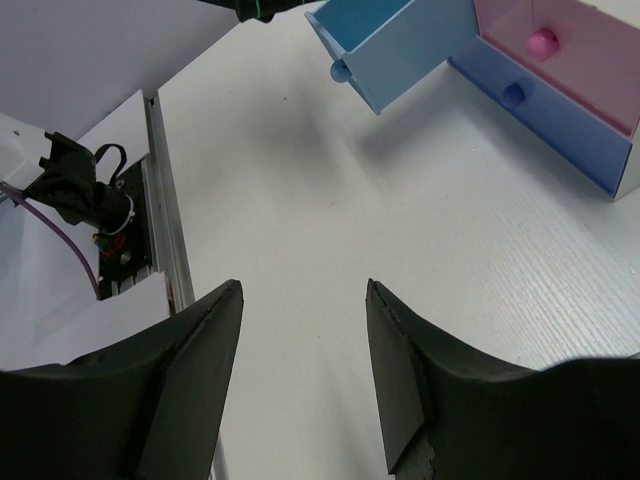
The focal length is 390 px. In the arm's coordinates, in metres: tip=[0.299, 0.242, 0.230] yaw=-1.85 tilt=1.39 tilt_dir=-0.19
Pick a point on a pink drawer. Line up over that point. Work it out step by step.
Pink drawer: at (594, 67)
Going straight down, the gripper lands at: (424, 375)
Gap right in the picture ≈ 0.144 m
Gap up in the picture ≈ 0.146 m
Picture right, in the arm's axes = (cos(yaw), sin(yaw)) = (cos(-1.85), sin(-1.85)) = (-0.276, -0.961)
Picture up, in the arm's axes = (-sin(yaw), cos(yaw)) = (0.961, -0.276)
Move = gap right × picture right + gap up × picture up = 0.144 × (-0.276, -0.961) + 0.146 × (0.961, -0.276) = (0.101, -0.179) m
Target = tip + move = (0.299, 0.242) + (0.101, -0.179) = (0.400, 0.063) m
Distance to move = √(0.101² + (-0.179)²) = 0.206 m
Lined up to begin with (within 0.02 m)? 0.206 ≥ 0.02, so no
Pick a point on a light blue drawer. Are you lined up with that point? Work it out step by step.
Light blue drawer: at (385, 44)
Going straight down, the gripper lands at: (424, 375)
Gap right in the picture ≈ 0.027 m, after correcting for the viewing angle (in raw pixels, the point is left of the landing spot)
Gap up in the picture ≈ 0.214 m
Picture right, in the arm's axes = (cos(yaw), sin(yaw)) = (cos(-1.85), sin(-1.85)) = (-0.276, -0.961)
Picture up, in the arm's axes = (-sin(yaw), cos(yaw)) = (0.961, -0.276)
Move = gap right × picture right + gap up × picture up = 0.027 × (-0.276, -0.961) + 0.214 × (0.961, -0.276) = (0.198, -0.085) m
Target = tip + move = (0.299, 0.242) + (0.198, -0.085) = (0.497, 0.157) m
Distance to move = √(0.198² + (-0.085)²) = 0.215 m
Lined up (within 0.02 m)? 0.215 ≥ 0.02, so no
